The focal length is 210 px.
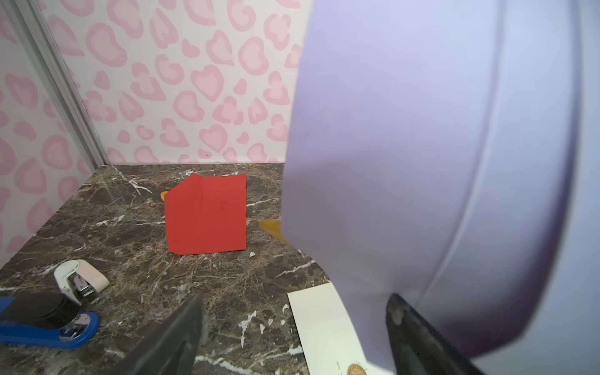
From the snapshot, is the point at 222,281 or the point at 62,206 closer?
the point at 222,281

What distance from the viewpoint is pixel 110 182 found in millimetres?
476

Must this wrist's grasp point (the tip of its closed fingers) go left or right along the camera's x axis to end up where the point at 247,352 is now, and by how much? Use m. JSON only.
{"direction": "left", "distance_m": 0.056}

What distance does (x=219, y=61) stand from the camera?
47.0 cm

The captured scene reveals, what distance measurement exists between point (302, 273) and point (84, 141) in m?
0.57

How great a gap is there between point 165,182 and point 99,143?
0.673ft

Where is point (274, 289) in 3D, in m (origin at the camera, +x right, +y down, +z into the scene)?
(-0.028, 0.149, 0.323)

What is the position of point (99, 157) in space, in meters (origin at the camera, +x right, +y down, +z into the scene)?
(-0.482, -0.069, 0.523)

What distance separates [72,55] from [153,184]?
0.918 ft

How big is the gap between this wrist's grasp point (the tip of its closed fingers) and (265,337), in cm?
22.6

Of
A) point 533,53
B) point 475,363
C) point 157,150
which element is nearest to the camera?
point 533,53

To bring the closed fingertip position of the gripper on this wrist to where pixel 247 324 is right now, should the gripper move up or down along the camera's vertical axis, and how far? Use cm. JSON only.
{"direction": "down", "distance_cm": 12.4}

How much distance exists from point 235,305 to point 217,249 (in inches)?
3.92

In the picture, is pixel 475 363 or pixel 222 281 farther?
pixel 222 281

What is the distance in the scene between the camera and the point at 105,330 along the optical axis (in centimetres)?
26.5

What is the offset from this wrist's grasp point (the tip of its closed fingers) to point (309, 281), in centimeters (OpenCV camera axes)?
(2.6, 9.2, 24.3)

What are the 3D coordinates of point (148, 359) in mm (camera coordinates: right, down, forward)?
(-42, 47, 60)

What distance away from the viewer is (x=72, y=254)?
0.34 metres

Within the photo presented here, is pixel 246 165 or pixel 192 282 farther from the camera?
pixel 246 165

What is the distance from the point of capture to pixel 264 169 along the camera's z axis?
1.857 feet

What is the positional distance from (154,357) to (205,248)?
12.91 inches

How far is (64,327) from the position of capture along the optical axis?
0.24 meters

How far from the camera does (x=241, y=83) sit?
50.2cm

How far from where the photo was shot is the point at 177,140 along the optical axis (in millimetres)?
549

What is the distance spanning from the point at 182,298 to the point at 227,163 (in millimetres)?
371

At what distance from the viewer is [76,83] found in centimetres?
44.8

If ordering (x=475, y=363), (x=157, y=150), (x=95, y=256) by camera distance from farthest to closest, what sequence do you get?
(x=157, y=150), (x=95, y=256), (x=475, y=363)
